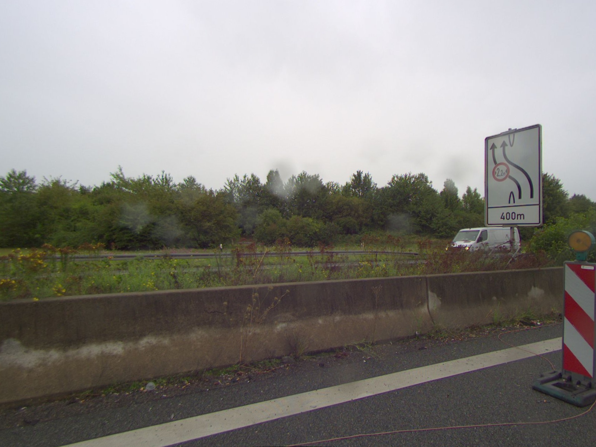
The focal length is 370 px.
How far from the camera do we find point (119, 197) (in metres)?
37.1

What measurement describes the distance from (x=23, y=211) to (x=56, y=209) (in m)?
2.83

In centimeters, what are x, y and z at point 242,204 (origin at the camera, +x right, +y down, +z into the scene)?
(-1033, -341, 6828)

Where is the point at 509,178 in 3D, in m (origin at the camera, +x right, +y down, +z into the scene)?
(4.63, -0.94, 8.08)

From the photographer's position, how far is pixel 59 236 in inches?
1293

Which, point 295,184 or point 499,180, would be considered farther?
point 295,184

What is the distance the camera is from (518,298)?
6361mm

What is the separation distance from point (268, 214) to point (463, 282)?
123ft

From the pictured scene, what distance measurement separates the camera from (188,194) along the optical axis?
36.7 meters

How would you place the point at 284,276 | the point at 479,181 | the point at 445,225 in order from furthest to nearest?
1. the point at 445,225
2. the point at 479,181
3. the point at 284,276

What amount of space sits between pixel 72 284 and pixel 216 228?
30.9 m

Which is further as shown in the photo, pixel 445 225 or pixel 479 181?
pixel 445 225

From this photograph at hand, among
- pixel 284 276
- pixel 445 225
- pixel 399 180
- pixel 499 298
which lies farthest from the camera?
pixel 399 180

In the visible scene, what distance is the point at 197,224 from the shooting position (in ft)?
115

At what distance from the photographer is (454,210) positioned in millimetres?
63537

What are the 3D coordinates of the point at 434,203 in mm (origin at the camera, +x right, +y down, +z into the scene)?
(22660, -3122, 61371)

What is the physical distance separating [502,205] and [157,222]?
29.9 meters

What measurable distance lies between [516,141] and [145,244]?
3188 centimetres

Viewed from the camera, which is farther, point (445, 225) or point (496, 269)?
point (445, 225)

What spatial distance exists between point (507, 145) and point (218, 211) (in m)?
31.6

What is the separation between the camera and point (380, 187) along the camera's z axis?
63.9 meters

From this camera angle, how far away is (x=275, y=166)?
224ft

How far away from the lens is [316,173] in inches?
2938
